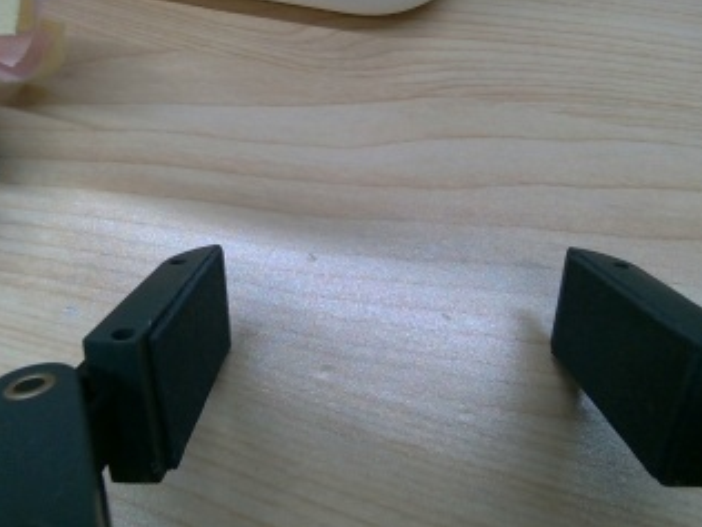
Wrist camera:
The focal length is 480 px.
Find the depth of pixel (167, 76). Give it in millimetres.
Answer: 142
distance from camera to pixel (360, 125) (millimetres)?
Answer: 133
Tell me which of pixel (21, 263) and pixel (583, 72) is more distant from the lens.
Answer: pixel (583, 72)
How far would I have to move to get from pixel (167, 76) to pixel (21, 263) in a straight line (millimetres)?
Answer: 67
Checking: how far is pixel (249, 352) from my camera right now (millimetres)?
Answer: 102
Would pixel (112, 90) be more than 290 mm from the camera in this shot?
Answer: no
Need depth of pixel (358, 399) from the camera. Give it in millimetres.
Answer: 98
